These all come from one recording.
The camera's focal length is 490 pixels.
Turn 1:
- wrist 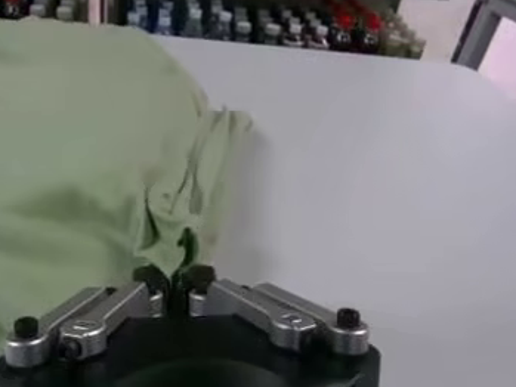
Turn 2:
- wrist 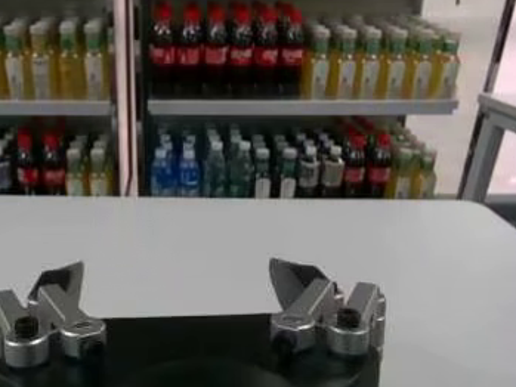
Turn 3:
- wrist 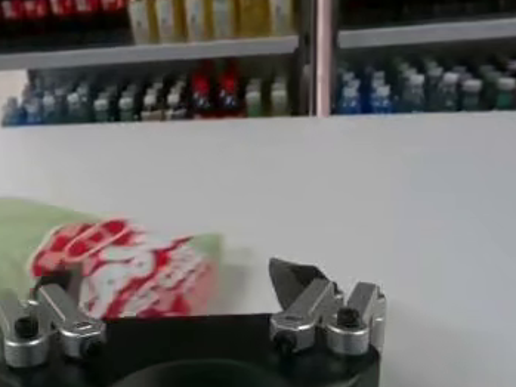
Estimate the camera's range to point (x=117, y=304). 26.2 cm.
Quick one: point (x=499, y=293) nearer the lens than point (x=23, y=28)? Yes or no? Yes.
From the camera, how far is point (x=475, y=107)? 131.8 cm.
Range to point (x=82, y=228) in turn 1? 24.4 cm.
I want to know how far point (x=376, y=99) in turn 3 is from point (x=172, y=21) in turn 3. 57.0 cm.
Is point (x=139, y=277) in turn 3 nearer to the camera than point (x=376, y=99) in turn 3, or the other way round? Point (x=139, y=277) in turn 3.
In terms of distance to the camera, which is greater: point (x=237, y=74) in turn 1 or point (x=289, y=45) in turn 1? Point (x=289, y=45) in turn 1.
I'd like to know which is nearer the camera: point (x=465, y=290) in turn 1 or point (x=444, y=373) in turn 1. Point (x=444, y=373) in turn 1.
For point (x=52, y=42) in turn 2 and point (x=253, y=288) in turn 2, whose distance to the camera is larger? Point (x=52, y=42) in turn 2.
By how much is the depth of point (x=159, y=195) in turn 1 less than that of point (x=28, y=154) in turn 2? 106.1 cm.
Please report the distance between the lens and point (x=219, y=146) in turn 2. 141.4 cm.
